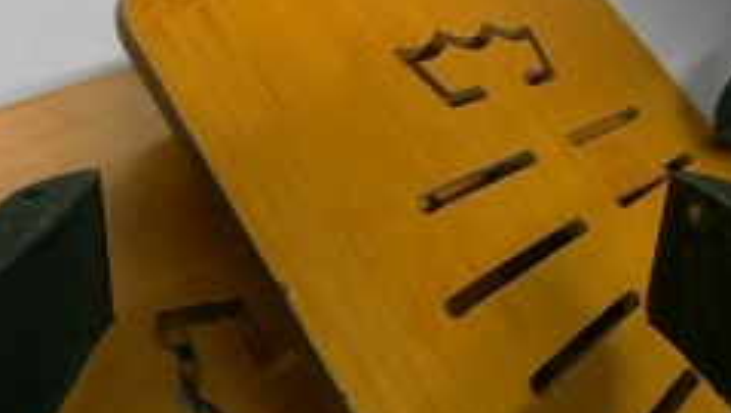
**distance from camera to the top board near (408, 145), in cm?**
10.9

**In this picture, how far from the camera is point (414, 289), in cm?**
9.6

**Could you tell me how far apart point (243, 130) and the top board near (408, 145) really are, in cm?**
2.9

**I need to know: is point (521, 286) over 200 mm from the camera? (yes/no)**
no

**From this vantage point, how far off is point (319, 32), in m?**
0.111

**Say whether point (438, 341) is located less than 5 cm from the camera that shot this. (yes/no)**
no

